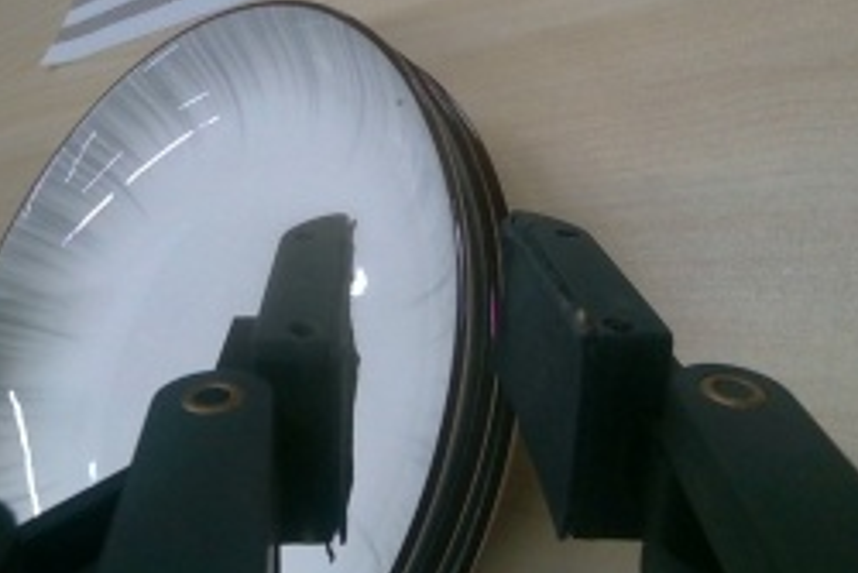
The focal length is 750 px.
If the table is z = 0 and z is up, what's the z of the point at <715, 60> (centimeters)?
0.0
